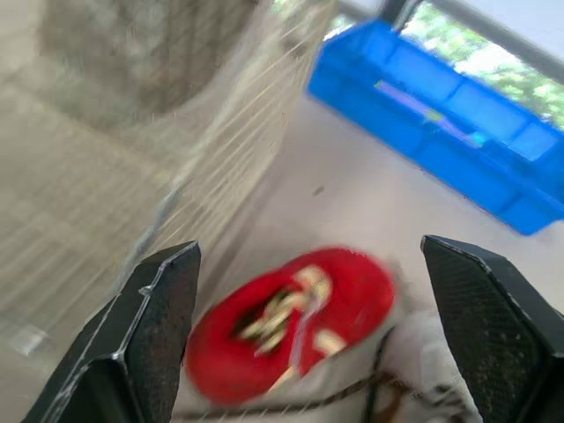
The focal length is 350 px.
Measured in 3D, the distance from point column 138, row 130 to point column 505, row 282 is 28.9 centimetres.
The camera is separated from point column 544, row 204 by 34.7 centimetres.
Straight-line distance, point column 233, row 252 to point column 19, row 125: 18.4 centimetres.
Measured in 3D, the distance from point column 365, row 191 to point column 331, row 190 is 3.9 centimetres.
The range from the camera to point column 331, row 190 is 32.0 centimetres.
Point column 365, row 191 has a depth from the camera of 33.7 centimetres.
In this image, the depth of point column 505, row 282 is roughly 6.8 centimetres.
The nearer to the camera, of point column 138, row 130 and point column 233, row 252, is point column 233, row 252.
